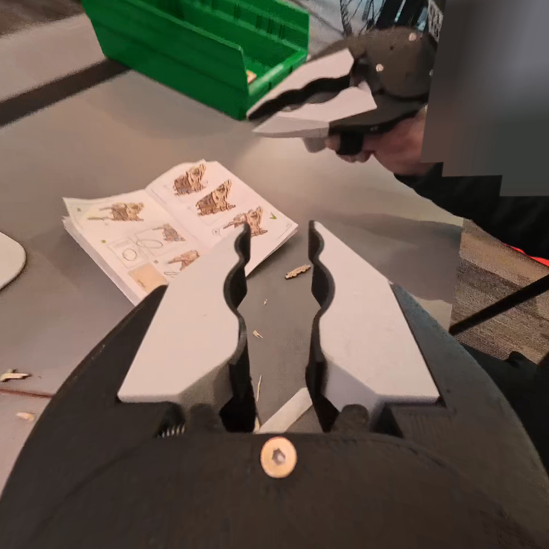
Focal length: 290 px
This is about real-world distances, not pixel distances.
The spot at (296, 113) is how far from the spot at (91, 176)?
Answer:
25.4 cm
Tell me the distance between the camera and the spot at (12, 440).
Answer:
21.0 cm
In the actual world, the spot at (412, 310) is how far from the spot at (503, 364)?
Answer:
35.8 cm
